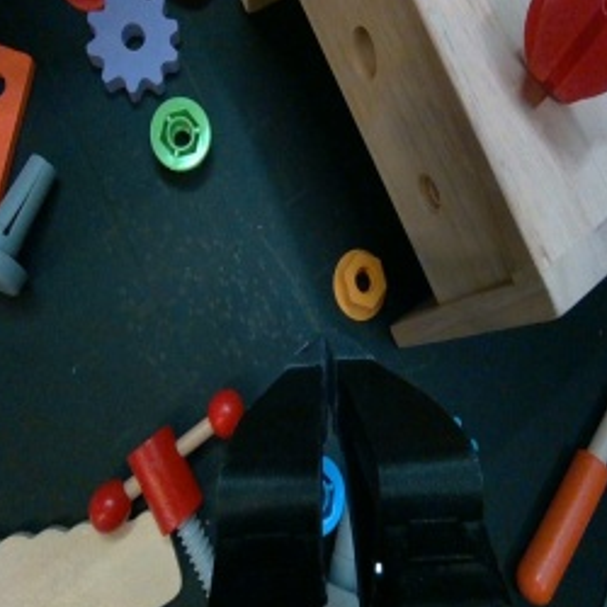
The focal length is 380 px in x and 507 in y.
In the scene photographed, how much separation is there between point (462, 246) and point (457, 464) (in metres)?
0.09

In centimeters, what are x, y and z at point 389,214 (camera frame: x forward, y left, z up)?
(25.1, -5.7, 4.4)

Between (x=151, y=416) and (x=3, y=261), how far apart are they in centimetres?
9.4

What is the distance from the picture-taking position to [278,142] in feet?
0.81

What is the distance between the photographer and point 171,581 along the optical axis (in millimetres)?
200

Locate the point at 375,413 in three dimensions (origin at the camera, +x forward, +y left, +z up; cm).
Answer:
(8.8, -1.7, -1.9)

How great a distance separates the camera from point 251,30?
0.834 ft

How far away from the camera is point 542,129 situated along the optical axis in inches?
4.70

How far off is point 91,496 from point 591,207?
0.794 feet

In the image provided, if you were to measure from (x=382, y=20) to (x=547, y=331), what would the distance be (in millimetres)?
205

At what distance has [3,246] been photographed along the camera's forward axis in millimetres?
195

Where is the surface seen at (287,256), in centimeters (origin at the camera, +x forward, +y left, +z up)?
(23.7, 1.0, 2.2)

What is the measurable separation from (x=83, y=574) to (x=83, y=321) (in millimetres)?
99

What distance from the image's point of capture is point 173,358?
21.8 cm

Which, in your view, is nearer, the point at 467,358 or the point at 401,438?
the point at 401,438

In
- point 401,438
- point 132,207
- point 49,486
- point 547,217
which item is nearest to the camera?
point 401,438

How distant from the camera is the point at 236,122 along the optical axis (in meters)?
0.24

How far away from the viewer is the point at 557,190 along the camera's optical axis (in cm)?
11.7

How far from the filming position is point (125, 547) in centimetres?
19.9

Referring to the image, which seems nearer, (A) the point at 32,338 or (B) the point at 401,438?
(B) the point at 401,438

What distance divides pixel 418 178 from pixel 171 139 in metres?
0.15

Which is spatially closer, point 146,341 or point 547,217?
point 547,217

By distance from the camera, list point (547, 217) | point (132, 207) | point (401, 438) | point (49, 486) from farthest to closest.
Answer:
1. point (132, 207)
2. point (49, 486)
3. point (547, 217)
4. point (401, 438)
